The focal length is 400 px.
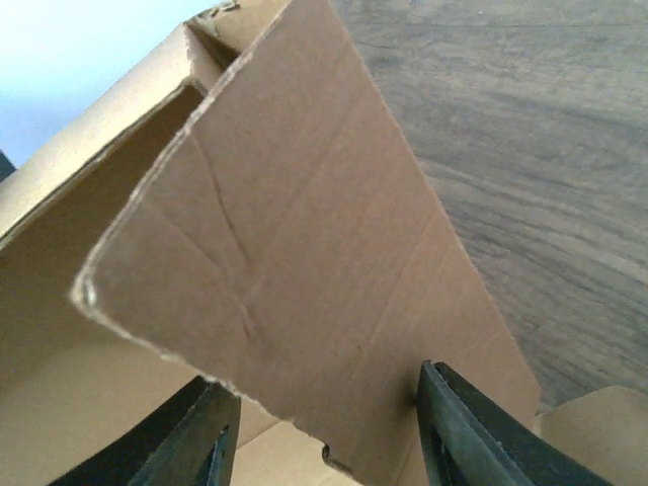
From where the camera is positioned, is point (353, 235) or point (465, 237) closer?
point (353, 235)

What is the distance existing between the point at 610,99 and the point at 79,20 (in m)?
0.63

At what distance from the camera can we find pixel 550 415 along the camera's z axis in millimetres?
171

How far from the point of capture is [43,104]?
1.812 ft

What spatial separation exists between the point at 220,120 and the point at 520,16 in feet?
1.12

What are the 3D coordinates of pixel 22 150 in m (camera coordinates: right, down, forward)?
(-0.429, -0.133, 0.559)

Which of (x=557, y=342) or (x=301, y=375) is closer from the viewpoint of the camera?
(x=301, y=375)

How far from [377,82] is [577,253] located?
237mm

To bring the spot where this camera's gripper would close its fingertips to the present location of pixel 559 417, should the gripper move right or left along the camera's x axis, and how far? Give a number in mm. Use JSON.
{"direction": "right", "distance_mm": 101}

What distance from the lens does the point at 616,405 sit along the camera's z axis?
16.2cm

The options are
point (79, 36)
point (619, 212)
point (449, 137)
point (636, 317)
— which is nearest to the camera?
point (636, 317)

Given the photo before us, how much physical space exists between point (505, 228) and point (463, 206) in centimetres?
3.2

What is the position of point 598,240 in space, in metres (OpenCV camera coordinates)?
(0.140, -0.001, 0.198)

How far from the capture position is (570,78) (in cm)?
25.7

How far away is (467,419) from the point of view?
0.228 feet

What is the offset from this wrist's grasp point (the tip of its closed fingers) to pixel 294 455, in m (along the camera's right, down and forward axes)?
(-0.017, 0.082, 0.121)

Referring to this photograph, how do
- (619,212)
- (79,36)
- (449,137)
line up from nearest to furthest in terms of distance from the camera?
(619,212)
(449,137)
(79,36)

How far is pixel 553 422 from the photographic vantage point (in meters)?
0.17

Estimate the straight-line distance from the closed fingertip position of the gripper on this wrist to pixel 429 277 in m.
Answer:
0.04

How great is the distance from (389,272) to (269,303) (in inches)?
1.33

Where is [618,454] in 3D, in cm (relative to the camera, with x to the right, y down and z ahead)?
(11.6, 8.3, 15.4)

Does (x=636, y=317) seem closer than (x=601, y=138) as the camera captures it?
Yes

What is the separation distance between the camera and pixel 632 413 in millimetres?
158

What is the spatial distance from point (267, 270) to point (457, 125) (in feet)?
0.84

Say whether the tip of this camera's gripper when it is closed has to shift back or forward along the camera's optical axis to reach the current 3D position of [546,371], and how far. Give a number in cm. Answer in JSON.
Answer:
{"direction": "forward", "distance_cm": 8.6}

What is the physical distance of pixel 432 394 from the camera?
0.276ft

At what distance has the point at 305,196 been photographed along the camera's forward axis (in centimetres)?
7.6
